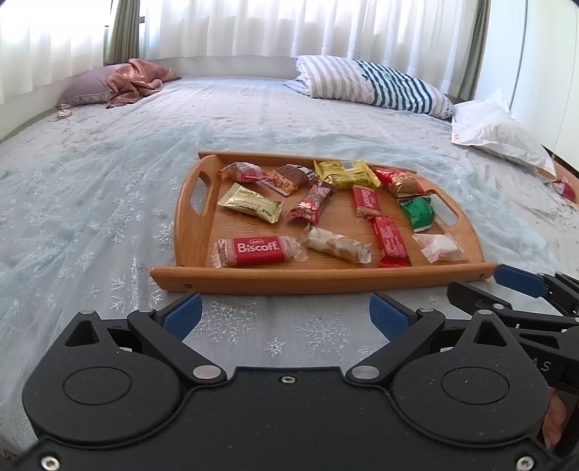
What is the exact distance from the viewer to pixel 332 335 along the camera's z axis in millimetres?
200

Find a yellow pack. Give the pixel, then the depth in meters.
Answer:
(345,174), 0.387 meters

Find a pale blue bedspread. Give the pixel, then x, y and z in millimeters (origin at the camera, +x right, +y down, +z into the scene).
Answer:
(90, 203), at (-260, -34, 286)

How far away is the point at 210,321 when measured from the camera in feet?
0.645

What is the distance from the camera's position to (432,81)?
1472 mm

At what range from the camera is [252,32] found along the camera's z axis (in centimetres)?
128.7

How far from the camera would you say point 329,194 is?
0.348m

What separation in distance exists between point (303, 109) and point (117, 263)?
781mm

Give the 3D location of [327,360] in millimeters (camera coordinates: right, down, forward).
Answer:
(29, 97, 181)

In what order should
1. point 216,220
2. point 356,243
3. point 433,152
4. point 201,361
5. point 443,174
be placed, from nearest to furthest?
point 201,361, point 356,243, point 216,220, point 443,174, point 433,152

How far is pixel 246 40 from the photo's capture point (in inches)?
51.73

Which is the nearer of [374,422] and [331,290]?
[374,422]

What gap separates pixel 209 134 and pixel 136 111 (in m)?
0.398

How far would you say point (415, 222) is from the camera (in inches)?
12.57

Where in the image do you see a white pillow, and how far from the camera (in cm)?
(499, 130), 76.8 cm

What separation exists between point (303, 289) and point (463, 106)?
5.114 ft

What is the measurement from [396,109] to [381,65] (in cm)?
40.4

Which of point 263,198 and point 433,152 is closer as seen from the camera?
point 263,198

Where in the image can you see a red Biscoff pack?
[257,250]

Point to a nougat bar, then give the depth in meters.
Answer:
[336,244], 0.260 meters

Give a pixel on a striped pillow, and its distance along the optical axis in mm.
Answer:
[372,85], 1124 mm

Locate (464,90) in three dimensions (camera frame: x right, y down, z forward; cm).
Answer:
(127.4, -100.0, 145.7)

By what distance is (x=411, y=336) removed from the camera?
0.075 metres
